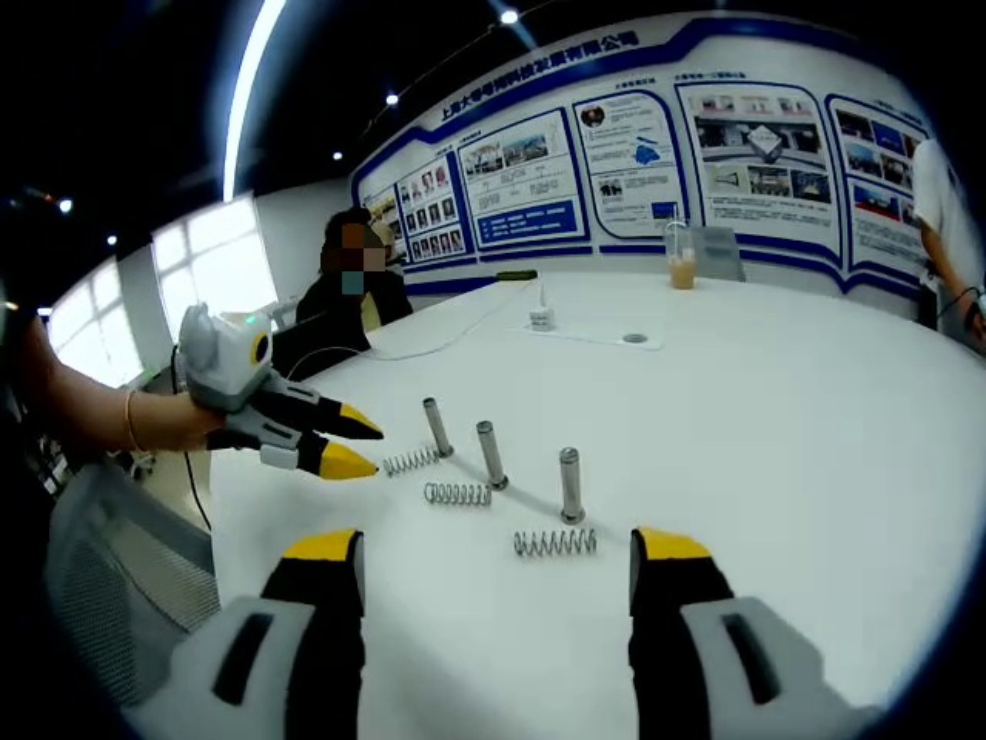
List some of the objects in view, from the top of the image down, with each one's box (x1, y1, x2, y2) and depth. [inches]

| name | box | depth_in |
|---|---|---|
| gray chair | [690, 227, 746, 282] | 51.3 |
| small white bottle | [530, 279, 555, 331] | 21.6 |
| metal pin | [424, 398, 454, 458] | 10.9 |
| metal pin | [476, 421, 508, 490] | 9.7 |
| metal pin | [559, 447, 585, 524] | 7.1 |
| metal spring | [382, 447, 441, 476] | 11.5 |
| metal spring | [424, 483, 491, 507] | 9.6 |
| metal spring | [515, 529, 596, 557] | 7.4 |

